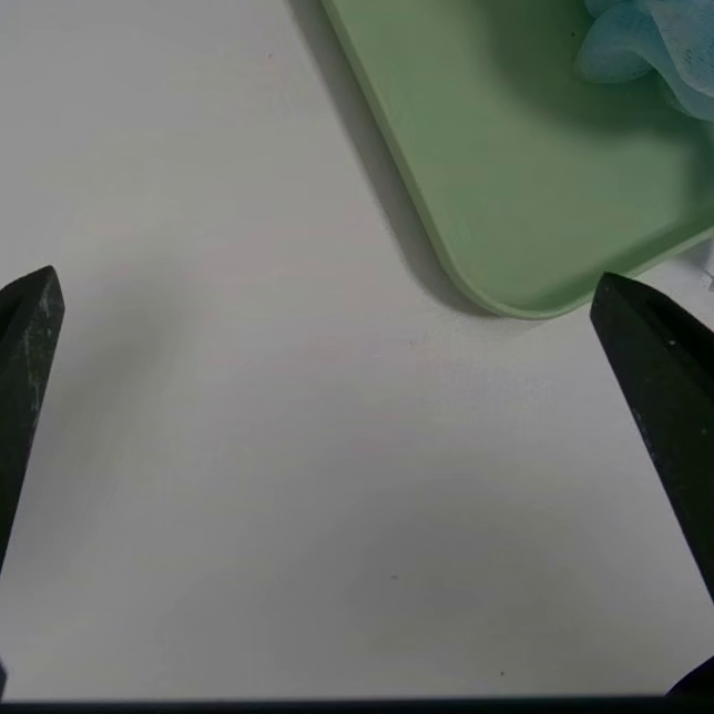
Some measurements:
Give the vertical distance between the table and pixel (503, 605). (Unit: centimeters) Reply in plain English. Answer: It's 0.0 cm up.
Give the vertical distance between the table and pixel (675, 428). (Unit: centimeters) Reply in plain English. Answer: Its height is 14.0 cm.
